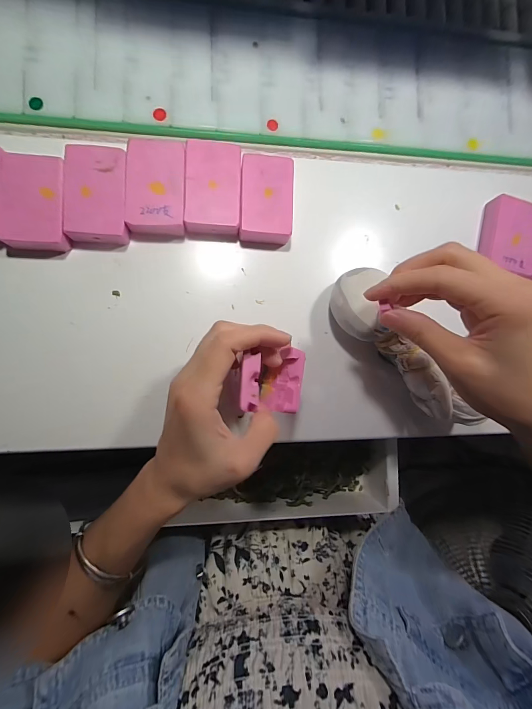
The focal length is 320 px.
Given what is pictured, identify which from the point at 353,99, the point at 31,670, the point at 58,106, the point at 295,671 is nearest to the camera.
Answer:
the point at 295,671

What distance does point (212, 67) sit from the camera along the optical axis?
0.893 feet

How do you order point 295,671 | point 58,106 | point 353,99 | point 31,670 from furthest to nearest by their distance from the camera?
point 353,99 > point 58,106 > point 31,670 > point 295,671

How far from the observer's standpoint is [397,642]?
199 mm

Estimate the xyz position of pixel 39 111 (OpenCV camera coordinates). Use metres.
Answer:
(-0.183, -0.196, 0.254)

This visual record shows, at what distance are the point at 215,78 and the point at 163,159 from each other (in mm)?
94

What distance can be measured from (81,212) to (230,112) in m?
0.15

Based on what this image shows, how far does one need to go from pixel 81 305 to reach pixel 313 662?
0.961ft

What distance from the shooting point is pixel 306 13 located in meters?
0.29

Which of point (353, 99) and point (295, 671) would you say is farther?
point (353, 99)

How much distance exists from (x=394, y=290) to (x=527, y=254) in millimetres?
203

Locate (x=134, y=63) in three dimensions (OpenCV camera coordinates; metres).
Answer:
(-0.110, -0.242, 0.262)

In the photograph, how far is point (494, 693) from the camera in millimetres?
199

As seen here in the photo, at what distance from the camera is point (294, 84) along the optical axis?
280mm

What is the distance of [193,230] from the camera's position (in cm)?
25.9

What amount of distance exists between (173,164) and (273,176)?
8.0 centimetres

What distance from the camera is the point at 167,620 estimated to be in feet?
0.69

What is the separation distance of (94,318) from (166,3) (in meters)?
0.28

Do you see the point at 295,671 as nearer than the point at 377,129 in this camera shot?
Yes

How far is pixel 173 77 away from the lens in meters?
0.27

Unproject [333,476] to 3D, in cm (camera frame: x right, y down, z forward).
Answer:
(7.7, 13.9, 36.0)

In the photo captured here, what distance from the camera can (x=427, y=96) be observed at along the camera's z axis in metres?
0.30
